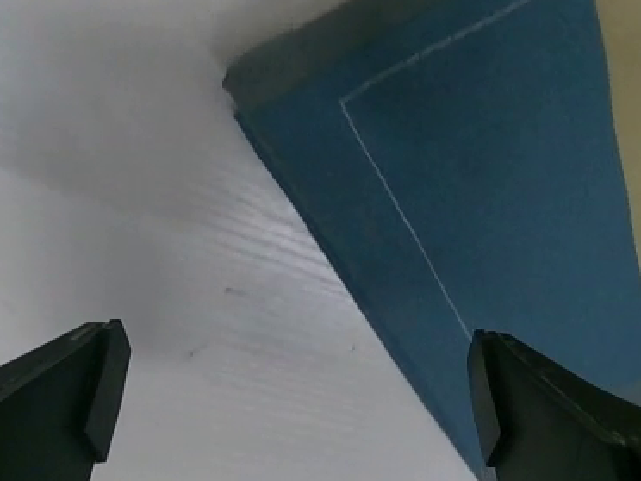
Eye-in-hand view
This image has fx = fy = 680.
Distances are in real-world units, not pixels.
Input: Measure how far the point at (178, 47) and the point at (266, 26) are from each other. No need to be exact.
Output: 0.02 m
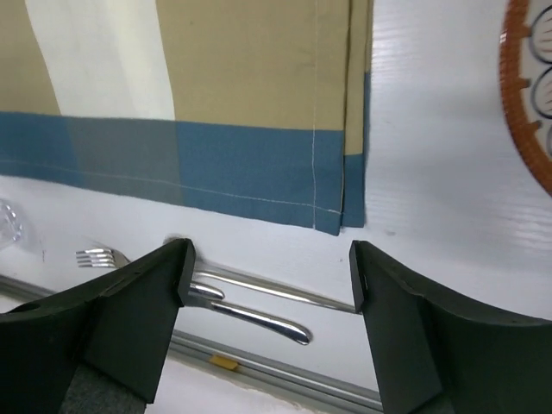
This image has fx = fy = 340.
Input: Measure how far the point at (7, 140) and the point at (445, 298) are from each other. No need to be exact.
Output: 0.49 m
